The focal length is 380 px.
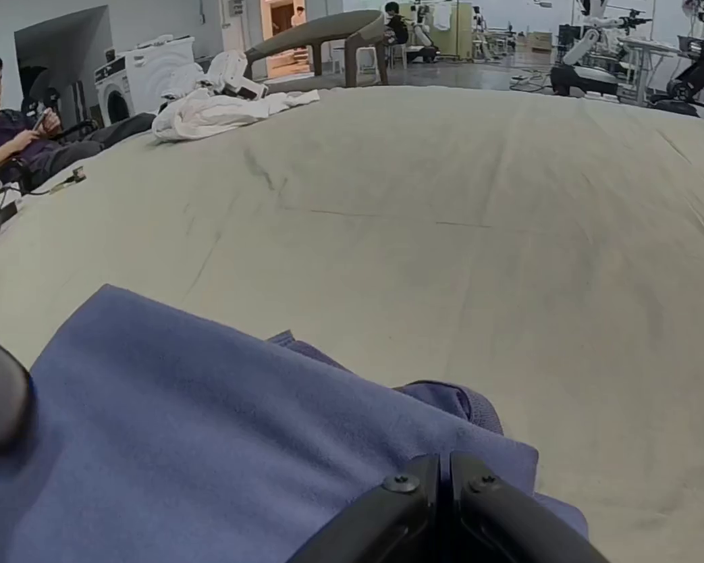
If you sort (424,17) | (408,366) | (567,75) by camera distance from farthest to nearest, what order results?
(424,17)
(567,75)
(408,366)

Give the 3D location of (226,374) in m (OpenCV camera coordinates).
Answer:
(-0.053, 0.037, 0.152)

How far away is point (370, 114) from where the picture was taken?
65.9 cm

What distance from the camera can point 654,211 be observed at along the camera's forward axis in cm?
26.2

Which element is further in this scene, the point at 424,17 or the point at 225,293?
the point at 424,17

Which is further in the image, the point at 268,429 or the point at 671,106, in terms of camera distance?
the point at 671,106

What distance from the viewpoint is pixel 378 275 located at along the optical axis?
0.241 m

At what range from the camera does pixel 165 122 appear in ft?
2.453

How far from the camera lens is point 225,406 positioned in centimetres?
15.0

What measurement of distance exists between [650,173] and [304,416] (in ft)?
1.438

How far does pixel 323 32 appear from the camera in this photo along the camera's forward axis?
166.2 cm

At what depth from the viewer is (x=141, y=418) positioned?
152 mm

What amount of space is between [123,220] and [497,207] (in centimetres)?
40.9

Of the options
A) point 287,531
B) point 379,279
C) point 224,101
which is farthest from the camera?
point 224,101

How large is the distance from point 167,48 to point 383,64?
65.81 inches

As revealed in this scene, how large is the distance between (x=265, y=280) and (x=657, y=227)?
30.7cm

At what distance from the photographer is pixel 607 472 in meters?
0.112

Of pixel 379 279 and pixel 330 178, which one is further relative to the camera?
pixel 330 178

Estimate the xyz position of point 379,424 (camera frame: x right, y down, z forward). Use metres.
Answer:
(0.008, 0.050, 0.130)

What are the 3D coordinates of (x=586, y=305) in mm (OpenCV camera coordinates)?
(132, 13, 188)

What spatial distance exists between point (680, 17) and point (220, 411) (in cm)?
634.3

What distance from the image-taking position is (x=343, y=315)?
0.709 ft

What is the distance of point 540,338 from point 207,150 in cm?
60.2
